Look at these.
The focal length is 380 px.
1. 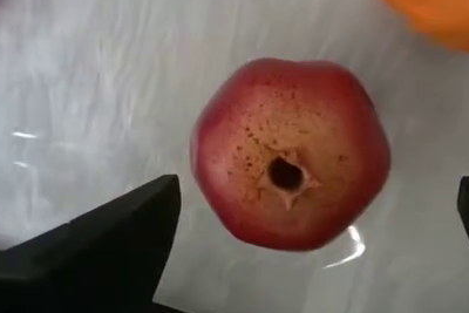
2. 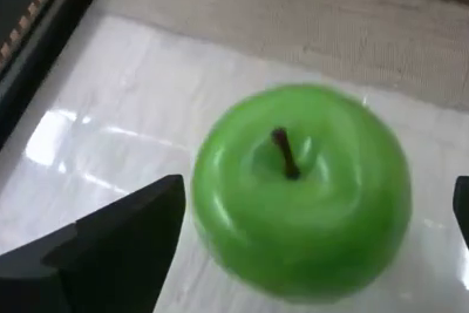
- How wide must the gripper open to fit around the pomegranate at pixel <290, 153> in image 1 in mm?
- 68 mm
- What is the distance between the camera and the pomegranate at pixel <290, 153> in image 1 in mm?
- 119 mm
